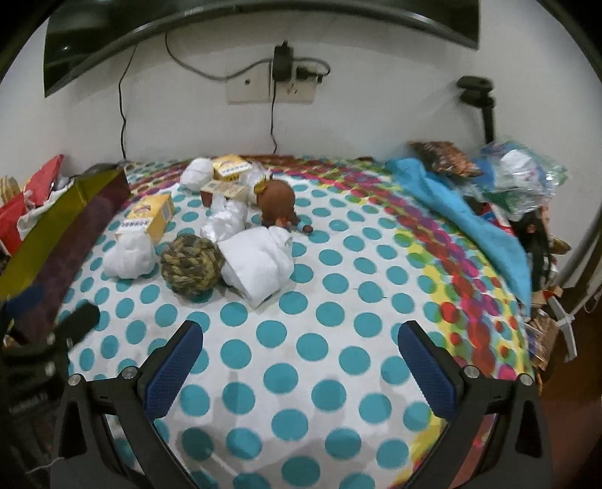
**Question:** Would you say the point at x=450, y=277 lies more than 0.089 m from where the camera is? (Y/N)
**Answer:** Y

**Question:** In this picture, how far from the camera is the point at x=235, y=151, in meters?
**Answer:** around 0.450 m

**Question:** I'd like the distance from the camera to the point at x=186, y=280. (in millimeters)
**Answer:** around 169 mm

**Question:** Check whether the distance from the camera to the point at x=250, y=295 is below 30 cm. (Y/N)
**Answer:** Y

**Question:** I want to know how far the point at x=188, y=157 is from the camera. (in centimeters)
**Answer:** around 45.2 cm

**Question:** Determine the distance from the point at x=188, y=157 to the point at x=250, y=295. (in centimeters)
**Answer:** around 43.5 cm

